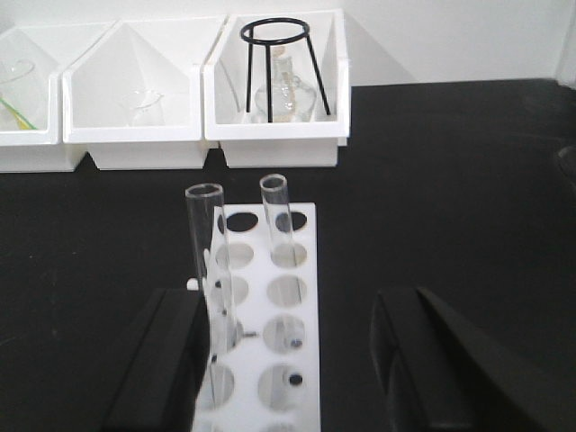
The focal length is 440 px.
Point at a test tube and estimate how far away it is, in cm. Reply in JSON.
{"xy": [204, 197], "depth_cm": 20.4}
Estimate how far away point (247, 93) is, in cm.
60.5
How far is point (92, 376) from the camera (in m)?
0.08
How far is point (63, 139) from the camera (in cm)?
48.9
